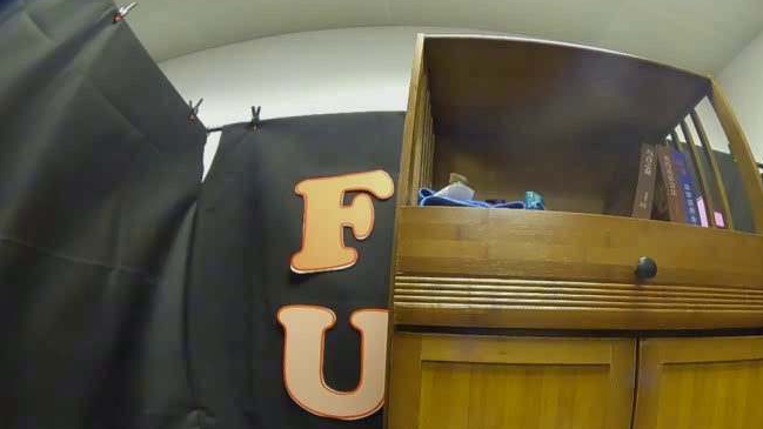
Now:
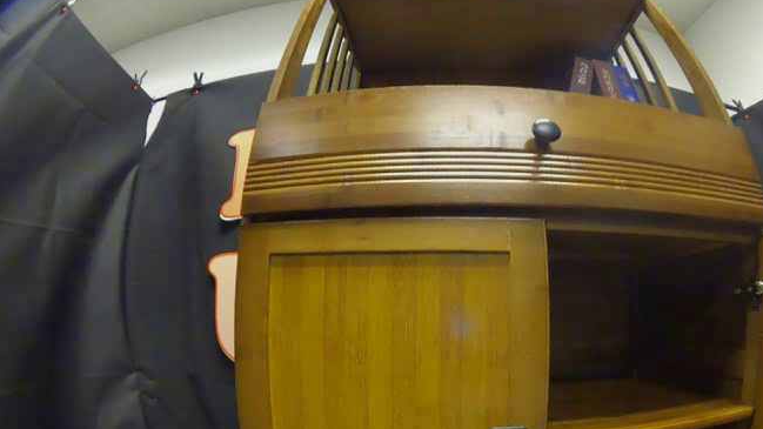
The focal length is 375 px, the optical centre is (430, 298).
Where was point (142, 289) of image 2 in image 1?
[206, 330]
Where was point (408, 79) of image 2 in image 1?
[482, 148]
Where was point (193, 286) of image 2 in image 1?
[257, 329]
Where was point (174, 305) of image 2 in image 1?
[238, 347]
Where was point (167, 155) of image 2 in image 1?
[226, 193]
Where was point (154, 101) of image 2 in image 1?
[209, 132]
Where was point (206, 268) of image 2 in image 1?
[274, 316]
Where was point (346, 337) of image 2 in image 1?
[484, 427]
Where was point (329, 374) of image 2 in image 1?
out of view
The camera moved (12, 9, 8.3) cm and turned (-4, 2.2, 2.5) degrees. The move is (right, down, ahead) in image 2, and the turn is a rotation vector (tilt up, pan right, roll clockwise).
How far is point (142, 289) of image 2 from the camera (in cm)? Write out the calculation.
In image 1: (206, 330)
Lens distortion: too large to triangulate
Depth ~ 76.6 cm
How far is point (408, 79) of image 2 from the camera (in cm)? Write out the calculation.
In image 1: (482, 148)
Lens distortion: too large to triangulate
Depth ~ 72.5 cm
